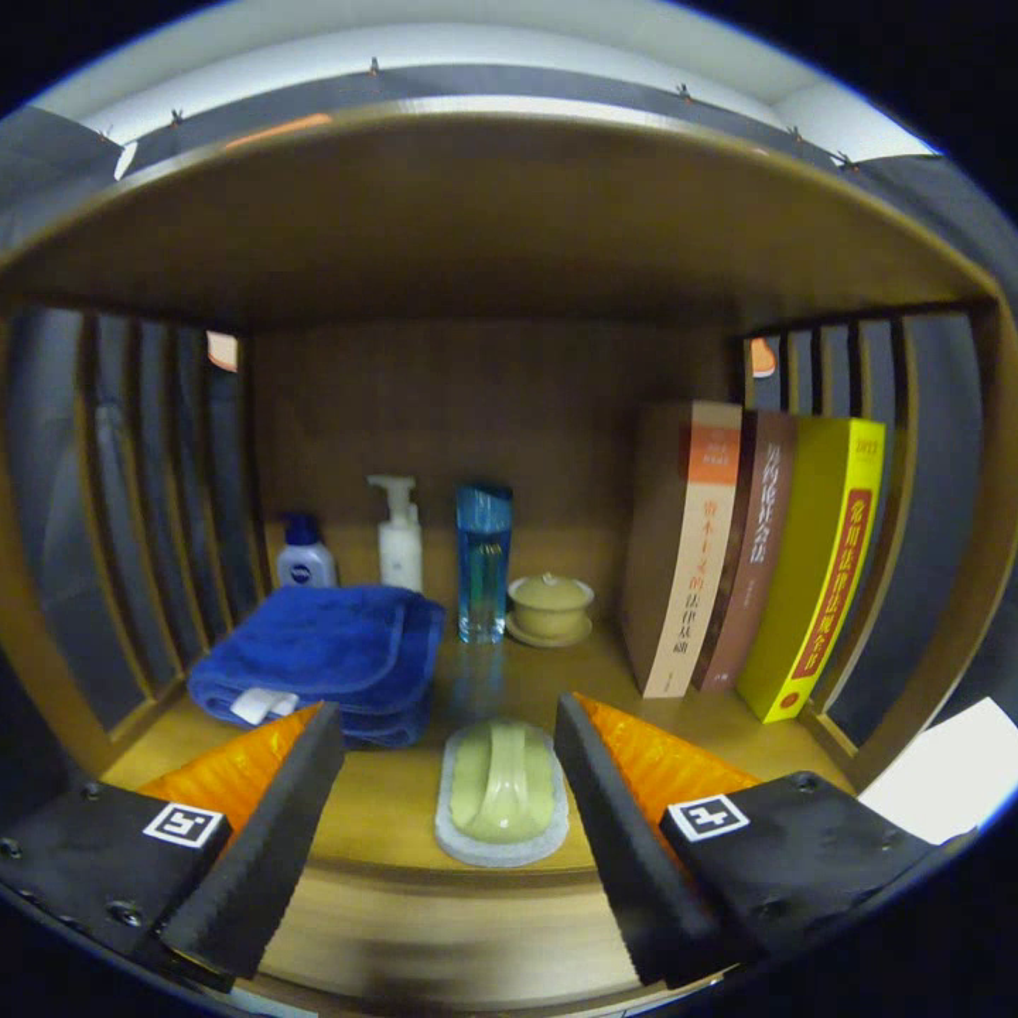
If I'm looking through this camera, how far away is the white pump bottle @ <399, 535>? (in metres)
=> 0.47 m.
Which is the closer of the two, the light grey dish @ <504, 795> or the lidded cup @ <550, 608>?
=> The light grey dish.
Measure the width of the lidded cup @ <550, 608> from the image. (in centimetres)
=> 8 cm.
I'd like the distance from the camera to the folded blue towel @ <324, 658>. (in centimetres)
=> 32 cm.
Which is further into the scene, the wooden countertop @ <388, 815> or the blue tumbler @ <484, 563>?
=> The blue tumbler.
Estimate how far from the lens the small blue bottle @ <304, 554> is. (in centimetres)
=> 47 cm.
